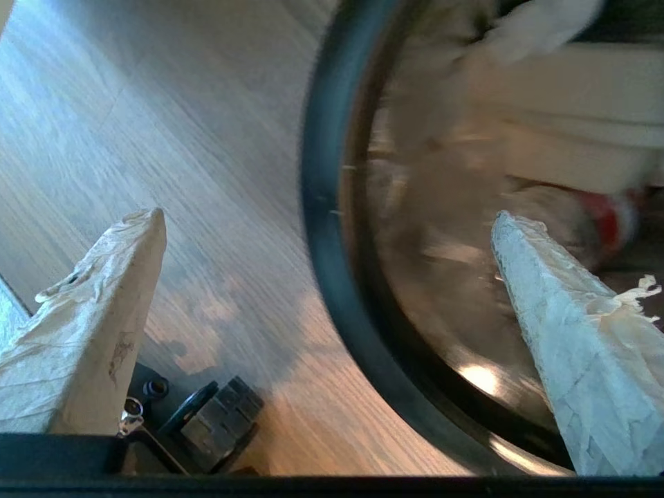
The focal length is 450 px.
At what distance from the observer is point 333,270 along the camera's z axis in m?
0.14

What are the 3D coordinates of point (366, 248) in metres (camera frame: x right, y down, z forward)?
(0.010, 0.000, 0.145)

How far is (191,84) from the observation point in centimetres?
51.0

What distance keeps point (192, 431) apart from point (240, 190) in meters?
0.27

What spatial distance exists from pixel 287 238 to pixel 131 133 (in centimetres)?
24.7

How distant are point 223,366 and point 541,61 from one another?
496mm

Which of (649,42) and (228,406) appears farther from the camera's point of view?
(228,406)

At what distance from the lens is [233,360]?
57.8 cm

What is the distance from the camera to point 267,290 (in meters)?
0.54

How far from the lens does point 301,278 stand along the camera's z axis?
522 millimetres

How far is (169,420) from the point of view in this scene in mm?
459

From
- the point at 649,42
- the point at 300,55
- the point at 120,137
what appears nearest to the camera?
the point at 649,42

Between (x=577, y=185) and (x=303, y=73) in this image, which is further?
(x=303, y=73)

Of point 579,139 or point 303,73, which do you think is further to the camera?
point 303,73

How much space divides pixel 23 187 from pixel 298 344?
47.1cm

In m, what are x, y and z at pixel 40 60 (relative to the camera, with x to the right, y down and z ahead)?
(-0.393, -0.255, 0.563)

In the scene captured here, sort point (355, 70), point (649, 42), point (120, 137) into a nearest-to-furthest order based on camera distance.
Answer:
point (355, 70)
point (649, 42)
point (120, 137)

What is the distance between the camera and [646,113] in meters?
0.25

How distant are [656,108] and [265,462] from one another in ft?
1.87

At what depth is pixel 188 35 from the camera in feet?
1.64

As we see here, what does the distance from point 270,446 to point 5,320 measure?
1.577 feet

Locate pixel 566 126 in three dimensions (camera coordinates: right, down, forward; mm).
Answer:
(131, -69, 261)

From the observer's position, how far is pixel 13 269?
65.7 centimetres
